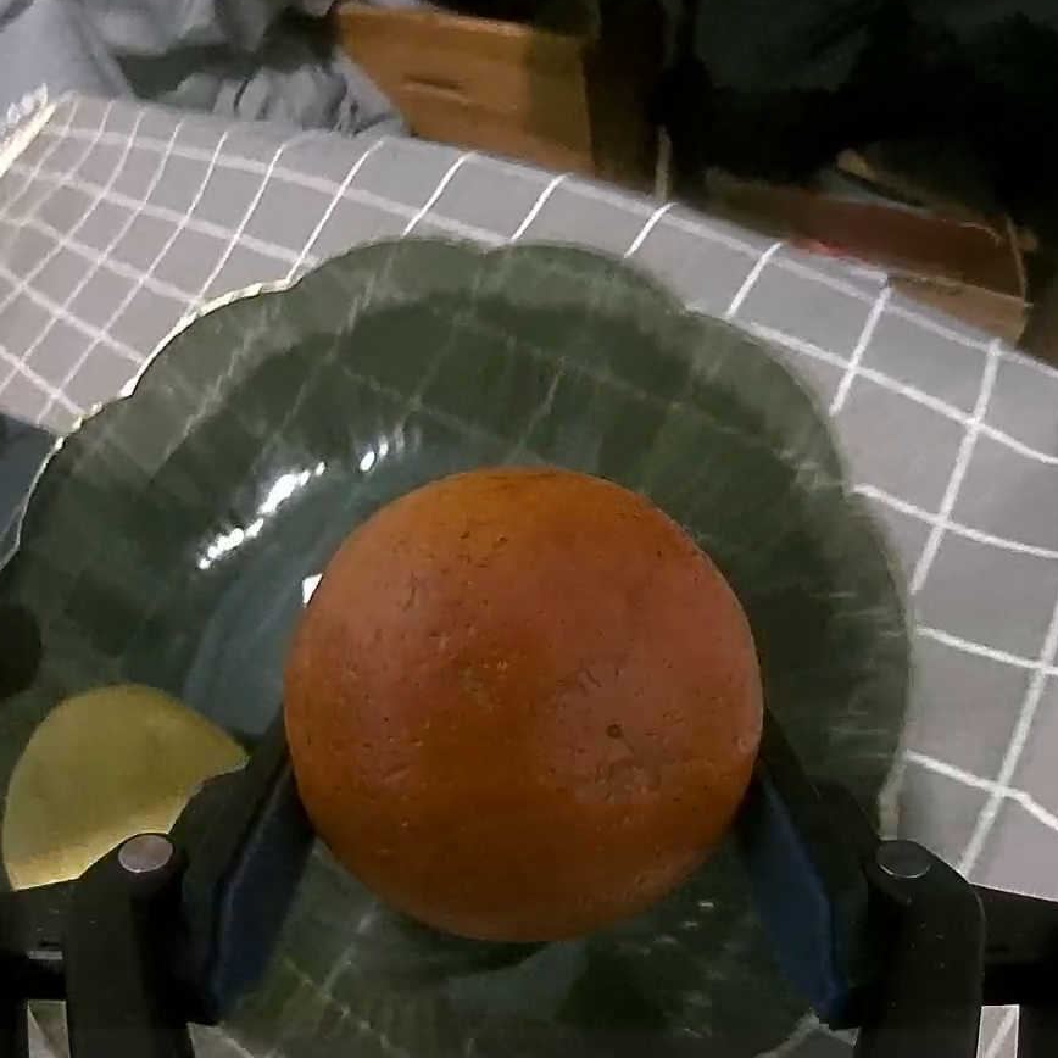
9.5 cm wide hole, the round orange fruit at pixel (525, 708) pass or not
(yes/no)
=> yes
